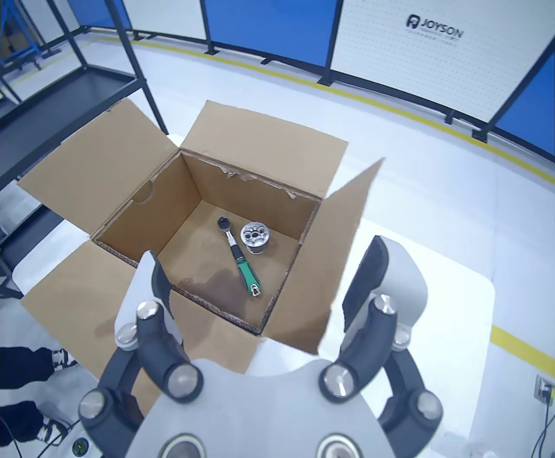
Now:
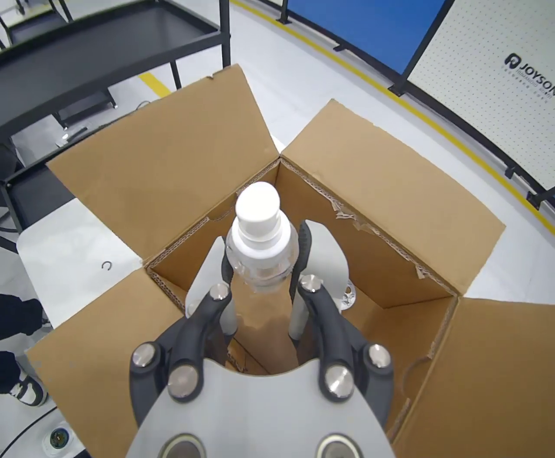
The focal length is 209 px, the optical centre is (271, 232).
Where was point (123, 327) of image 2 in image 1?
[80, 274]
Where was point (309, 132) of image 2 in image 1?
[196, 127]
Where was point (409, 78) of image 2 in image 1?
[332, 67]
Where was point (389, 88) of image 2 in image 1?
[318, 82]
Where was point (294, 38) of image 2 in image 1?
[224, 64]
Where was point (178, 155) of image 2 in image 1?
[98, 164]
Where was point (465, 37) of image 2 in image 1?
[364, 16]
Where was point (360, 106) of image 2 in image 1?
[297, 104]
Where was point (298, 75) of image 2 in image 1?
[235, 94]
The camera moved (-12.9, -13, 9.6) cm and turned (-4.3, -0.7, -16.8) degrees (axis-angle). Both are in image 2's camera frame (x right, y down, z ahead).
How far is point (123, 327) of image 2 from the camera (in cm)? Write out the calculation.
In image 1: (80, 274)
Lens distortion: small
Without the rotation = (80, 274) rotated by (4.3, 0.7, 16.8) degrees = (83, 202)
Shift in y = 202 - 327 = -125 px
Pixels from centre = 202 - 232 = -30 px
Depth = (focal length × move down - pixels from centre × move ahead) / shift = (209 × (-13) - (-30) × 9.6) / (-125) = (-2717 - (-288)) / (-125) = -2429 / (-125) = 19.4 cm
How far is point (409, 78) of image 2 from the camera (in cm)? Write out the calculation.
In image 1: (332, 67)
Lens distortion: too large to triangulate
Depth by eye ≈ 162.6 cm
